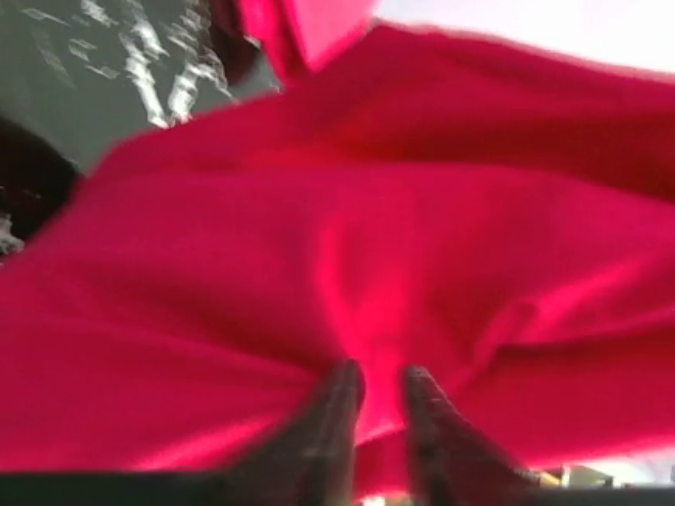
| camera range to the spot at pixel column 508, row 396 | 15.0 cm. |
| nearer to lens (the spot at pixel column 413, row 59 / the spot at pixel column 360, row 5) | The spot at pixel column 413, row 59. |
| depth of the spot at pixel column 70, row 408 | 14.8 cm. |
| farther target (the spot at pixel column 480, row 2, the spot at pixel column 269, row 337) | The spot at pixel column 480, row 2. |
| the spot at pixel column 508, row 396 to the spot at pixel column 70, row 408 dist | 10.8 cm. |
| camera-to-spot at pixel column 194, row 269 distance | 15.8 cm. |
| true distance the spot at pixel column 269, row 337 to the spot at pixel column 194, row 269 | 2.7 cm. |
